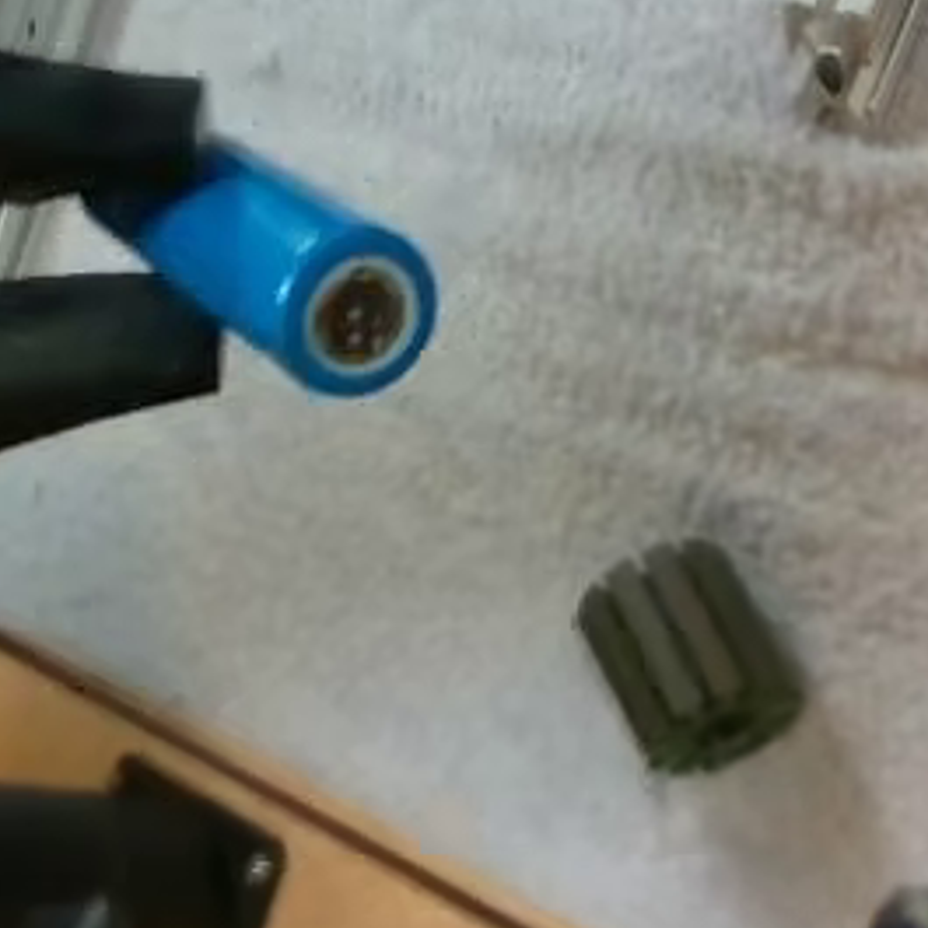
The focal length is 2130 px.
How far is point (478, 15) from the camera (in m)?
0.62
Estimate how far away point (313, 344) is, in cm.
21.7
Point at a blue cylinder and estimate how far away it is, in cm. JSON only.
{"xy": [306, 281], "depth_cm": 21.5}
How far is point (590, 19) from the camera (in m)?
0.58
